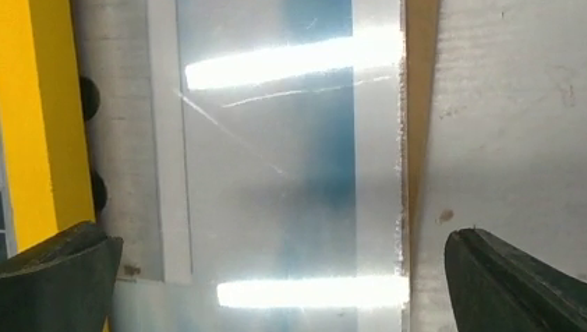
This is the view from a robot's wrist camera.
How distant is the spot at pixel (180,327) from the spot at pixel (28,17)?
[A] 49 cm [B] 12 cm [C] 24 cm

B

depth from camera for the spot at pixel (214,191)
[A] 43 cm [B] 61 cm [C] 21 cm [D] 30 cm

C

How far into the scene is the spot at pixel (271,115), counting from the camera?
[A] 20 cm [B] 29 cm [C] 41 cm

A

How far is the spot at pixel (214,191) to the spot at pixel (402,126)?
[A] 7 cm [B] 17 cm [C] 27 cm [D] 11 cm

A

What distance is the spot at pixel (28,17) from the camera at?
[A] 13 cm [B] 20 cm [C] 9 cm [D] 30 cm

B

What's the straight distance from the spot at pixel (347,179) over to the spot at pixel (371,11)?
[A] 4 cm [B] 3 cm [C] 5 cm

C

